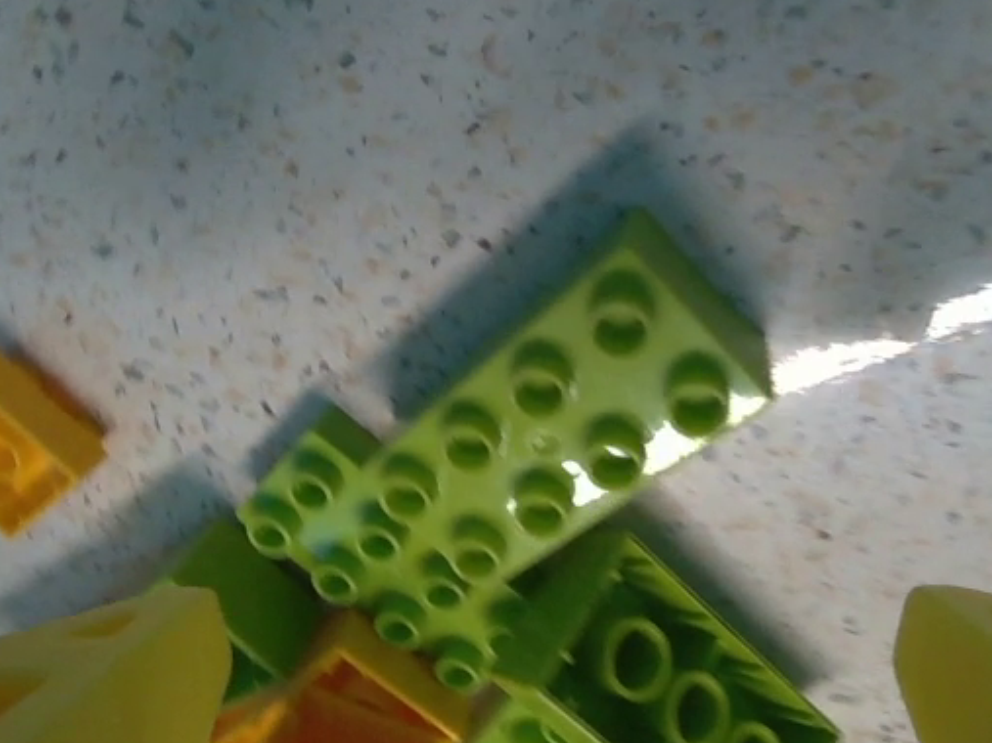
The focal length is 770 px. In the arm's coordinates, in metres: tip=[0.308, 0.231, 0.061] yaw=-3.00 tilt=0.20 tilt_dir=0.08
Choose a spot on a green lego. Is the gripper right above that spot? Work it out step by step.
Green lego: at (621, 661)
Going straight down, the gripper lands at: (596, 486)
Gap right in the picture ≈ 0.006 m
Gap up in the picture ≈ -0.038 m
Picture right, in the arm's axes = (cos(yaw), sin(yaw)) = (cos(-3.00), sin(-3.00)) = (-0.990, -0.141)
Picture up, in the arm's axes = (-sin(yaw), cos(yaw)) = (0.141, -0.990)
Move = gap right · picture right + gap up · picture up = 0.006 · (-0.990, -0.141) + (-0.038) · (0.141, -0.990) = (-0.011, 0.037) m
Goal = tip + move = (0.308, 0.231) + (-0.011, 0.037) = (0.297, 0.268) m
Length of the move = √((-0.011)² + 0.037²) = 0.039 m
Lined up (within 0.02 m)? 0.039 ≥ 0.02, so no
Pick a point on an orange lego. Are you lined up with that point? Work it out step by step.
Orange lego: at (8, 440)
Going straight down, the gripper lands at: (596, 486)
Gap right in the picture ≈ -0.121 m
Gap up in the picture ≈ -0.011 m, after correcting for the viewing angle (in raw pixels, the point is above the landing spot)
Picture right, in the arm's axes = (cos(yaw), sin(yaw)) = (cos(-3.00), sin(-3.00)) = (-0.990, -0.141)
Picture up, in the arm's axes = (-sin(yaw), cos(yaw)) = (0.141, -0.990)
Move = gap right · picture right + gap up · picture up = -0.121 · (-0.990, -0.141) + (-0.011) · (0.141, -0.990) = (0.118, 0.028) m
Goal = tip + move = (0.308, 0.231) + (0.118, 0.028) = (0.426, 0.259) m
Length of the move = √(0.118² + 0.028²) = 0.121 m
Lined up (within 0.02 m)? 0.121 ≥ 0.02, so no
